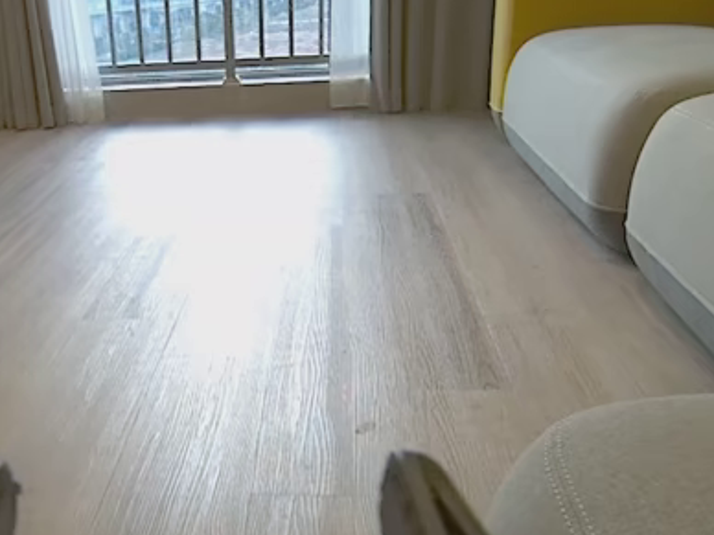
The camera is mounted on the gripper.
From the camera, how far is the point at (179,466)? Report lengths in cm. Depth: 111.4 centimetres.
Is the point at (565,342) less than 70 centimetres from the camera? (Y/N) N.
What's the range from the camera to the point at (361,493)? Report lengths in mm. Looks like 1076 millimetres.
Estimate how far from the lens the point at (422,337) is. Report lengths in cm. The camera is 148.3 centimetres from the point at (422,337).
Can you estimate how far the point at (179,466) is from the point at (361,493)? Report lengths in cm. The distance is about 22.9 centimetres.
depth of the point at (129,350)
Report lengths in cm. Approximately 143.9 centimetres.
